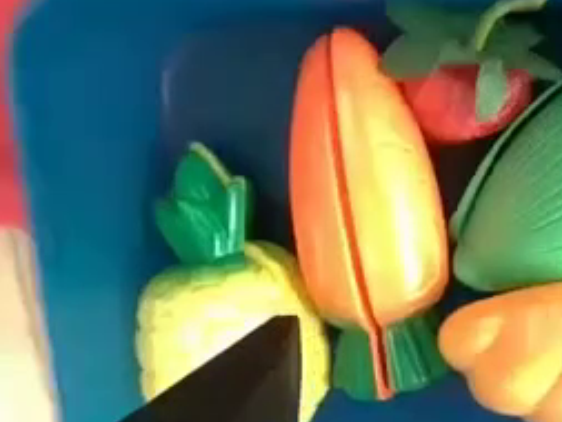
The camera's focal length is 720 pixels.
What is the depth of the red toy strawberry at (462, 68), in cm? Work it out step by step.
True size ≈ 3.5 cm
Endpoints: (393, 77), (543, 59)
Size in pixels = √((543 − 393)² + (77 − 59)²) = 151 px
Depth = focal length × true size ÷ size in pixels = 720 × 3.5 ÷ 151 = 16.7 cm
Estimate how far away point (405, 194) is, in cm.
17.0
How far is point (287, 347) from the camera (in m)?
0.09
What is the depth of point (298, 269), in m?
0.18
